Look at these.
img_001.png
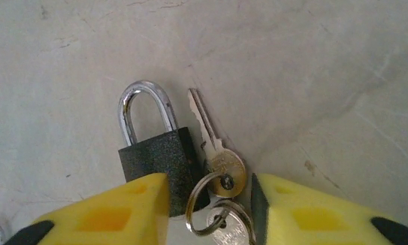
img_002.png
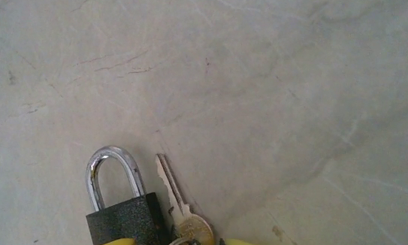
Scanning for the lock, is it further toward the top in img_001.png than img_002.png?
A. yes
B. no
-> A
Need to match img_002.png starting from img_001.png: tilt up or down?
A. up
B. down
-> A
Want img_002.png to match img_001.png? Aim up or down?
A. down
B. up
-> A
